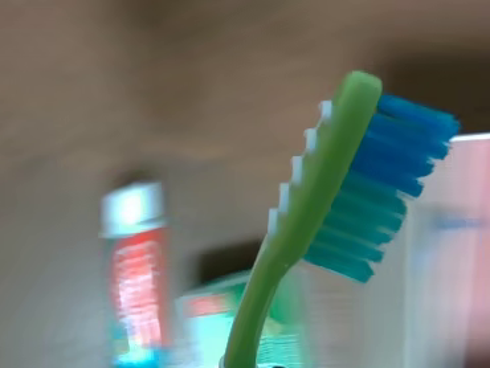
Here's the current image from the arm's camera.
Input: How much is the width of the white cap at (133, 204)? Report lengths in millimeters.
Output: 34
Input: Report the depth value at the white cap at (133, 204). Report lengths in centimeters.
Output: 23.2
